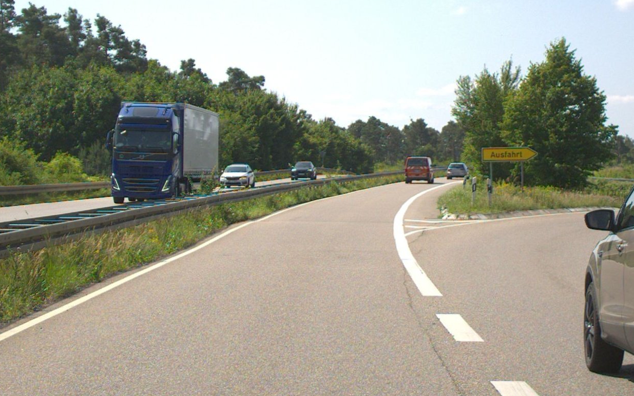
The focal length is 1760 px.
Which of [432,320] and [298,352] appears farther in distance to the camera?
[432,320]

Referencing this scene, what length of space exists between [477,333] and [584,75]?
58128mm

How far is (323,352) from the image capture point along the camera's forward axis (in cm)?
1472

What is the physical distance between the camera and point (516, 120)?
74.8m

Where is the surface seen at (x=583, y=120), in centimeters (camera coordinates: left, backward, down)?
(-1105, -7282, -320)

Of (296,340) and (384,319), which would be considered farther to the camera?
(384,319)

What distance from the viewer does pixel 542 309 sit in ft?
64.3

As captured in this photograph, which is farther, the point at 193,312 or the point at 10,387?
the point at 193,312

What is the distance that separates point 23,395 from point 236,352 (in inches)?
120

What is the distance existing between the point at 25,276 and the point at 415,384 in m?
7.17

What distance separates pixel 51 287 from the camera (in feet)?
66.2

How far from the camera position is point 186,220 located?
116 feet

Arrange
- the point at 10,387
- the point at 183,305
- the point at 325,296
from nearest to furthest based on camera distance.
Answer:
the point at 10,387, the point at 183,305, the point at 325,296

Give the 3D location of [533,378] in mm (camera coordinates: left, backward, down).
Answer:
(-1600, -13035, 1328)

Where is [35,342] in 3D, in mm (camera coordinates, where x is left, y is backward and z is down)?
(2491, -15517, 1267)

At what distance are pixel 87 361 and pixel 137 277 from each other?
33.4 feet

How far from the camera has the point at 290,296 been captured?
20.8 meters

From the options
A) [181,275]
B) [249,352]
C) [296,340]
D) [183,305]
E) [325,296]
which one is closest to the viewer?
[249,352]

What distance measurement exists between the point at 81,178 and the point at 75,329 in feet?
199

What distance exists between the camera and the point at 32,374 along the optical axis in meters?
13.2

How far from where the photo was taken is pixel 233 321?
17517 mm

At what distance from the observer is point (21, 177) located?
6625 cm

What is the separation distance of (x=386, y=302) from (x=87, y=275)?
12.4ft
